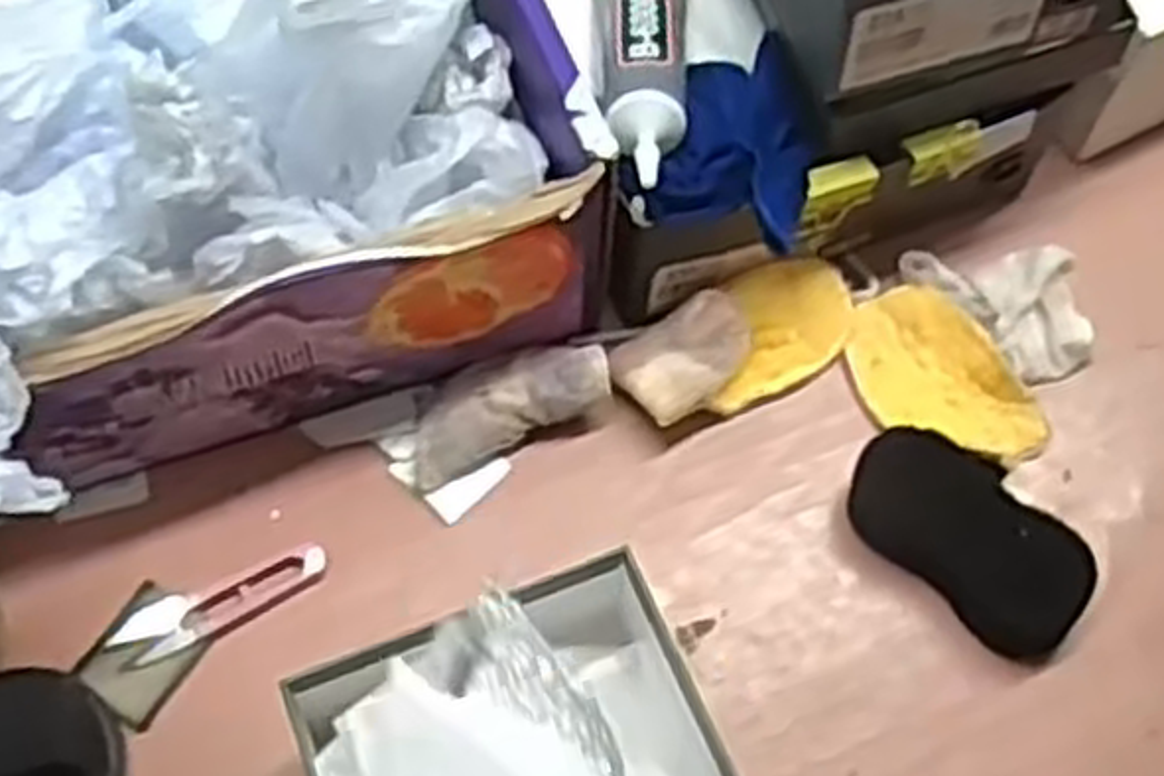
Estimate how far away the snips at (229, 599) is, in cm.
67.2
